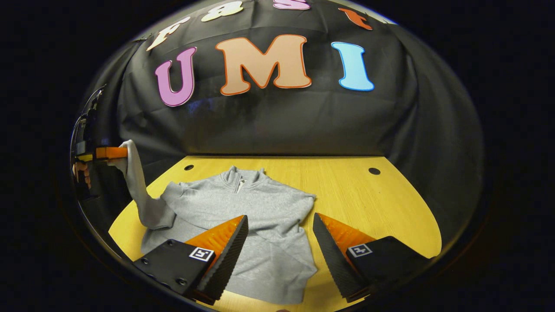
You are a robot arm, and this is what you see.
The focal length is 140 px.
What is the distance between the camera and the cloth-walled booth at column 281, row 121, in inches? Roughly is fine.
22 in

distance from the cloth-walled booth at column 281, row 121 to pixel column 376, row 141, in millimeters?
467 mm

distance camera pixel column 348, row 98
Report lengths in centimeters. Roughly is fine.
47 cm

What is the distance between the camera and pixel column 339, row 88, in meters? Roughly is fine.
0.46 m

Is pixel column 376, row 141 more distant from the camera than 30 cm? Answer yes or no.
yes

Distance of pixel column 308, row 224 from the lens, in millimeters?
309 mm

